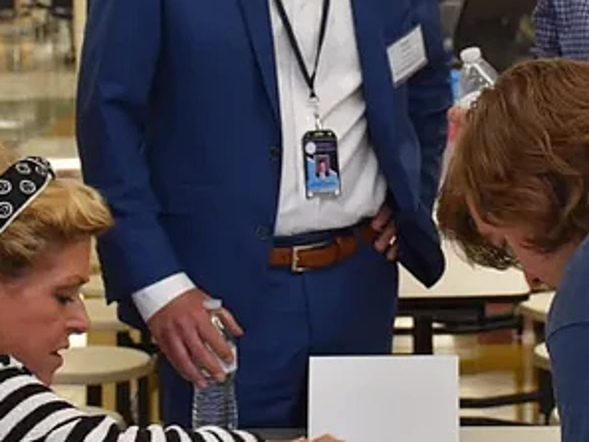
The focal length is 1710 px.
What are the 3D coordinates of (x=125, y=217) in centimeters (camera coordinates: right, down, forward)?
(-25, -1, 257)

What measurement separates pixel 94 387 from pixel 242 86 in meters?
2.25

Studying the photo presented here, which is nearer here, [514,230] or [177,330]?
[514,230]

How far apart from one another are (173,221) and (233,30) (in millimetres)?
311

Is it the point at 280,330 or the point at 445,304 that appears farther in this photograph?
the point at 445,304

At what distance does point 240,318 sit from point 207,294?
65mm

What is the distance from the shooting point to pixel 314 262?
2657mm

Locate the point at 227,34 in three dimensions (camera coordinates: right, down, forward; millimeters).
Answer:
(-104, -288, 2641)

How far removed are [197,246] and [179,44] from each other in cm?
31

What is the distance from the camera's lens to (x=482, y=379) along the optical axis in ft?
17.8

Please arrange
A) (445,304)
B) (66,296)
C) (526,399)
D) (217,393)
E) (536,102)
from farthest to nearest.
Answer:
(526,399), (445,304), (217,393), (66,296), (536,102)

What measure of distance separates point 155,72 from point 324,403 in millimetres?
708

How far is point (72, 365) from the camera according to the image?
446 centimetres

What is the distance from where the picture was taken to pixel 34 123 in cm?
1220

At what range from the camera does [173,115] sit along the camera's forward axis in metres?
2.68

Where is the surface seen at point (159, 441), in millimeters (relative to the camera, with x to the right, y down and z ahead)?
(-132, 216, 1702)

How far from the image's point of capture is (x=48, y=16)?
66.6ft

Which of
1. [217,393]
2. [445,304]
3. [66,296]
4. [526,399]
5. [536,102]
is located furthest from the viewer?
[526,399]

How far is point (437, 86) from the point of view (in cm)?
293

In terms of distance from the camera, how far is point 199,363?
2.54 m

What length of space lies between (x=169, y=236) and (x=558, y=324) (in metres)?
1.30

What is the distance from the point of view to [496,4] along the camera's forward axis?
6956mm
